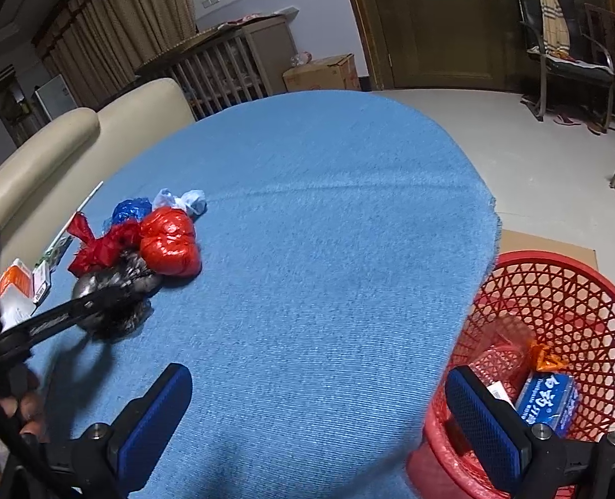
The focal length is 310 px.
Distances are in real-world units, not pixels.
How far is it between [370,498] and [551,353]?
0.971ft

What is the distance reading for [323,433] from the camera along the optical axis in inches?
5.95

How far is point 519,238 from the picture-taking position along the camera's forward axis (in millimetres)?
391

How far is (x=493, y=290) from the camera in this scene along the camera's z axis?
0.870 ft

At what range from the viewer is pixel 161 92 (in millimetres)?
859

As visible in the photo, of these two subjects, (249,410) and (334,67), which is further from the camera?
(334,67)

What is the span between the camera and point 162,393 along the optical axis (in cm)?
8.0

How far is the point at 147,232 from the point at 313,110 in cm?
38.1

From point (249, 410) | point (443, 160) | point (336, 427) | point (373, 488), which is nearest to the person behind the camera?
point (373, 488)

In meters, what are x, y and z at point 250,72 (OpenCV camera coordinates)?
(-0.396, -1.234, 1.850)

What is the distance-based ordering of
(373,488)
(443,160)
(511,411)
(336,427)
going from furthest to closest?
(443,160)
(336,427)
(373,488)
(511,411)

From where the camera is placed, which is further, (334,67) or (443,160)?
(334,67)

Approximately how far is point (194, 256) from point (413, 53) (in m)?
2.52

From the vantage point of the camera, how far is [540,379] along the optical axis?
0.774 feet

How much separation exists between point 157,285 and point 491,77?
267.7 cm

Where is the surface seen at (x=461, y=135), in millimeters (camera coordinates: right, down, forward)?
(864, -669, 1505)

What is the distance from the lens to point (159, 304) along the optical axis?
10.62 inches

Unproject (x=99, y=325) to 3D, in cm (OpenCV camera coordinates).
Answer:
(-21.4, 7.3, 25.4)

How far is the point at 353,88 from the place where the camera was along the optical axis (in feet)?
7.04

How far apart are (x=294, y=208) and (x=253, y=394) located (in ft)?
0.61

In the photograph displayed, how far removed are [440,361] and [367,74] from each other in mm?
2599

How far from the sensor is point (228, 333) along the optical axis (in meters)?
0.22
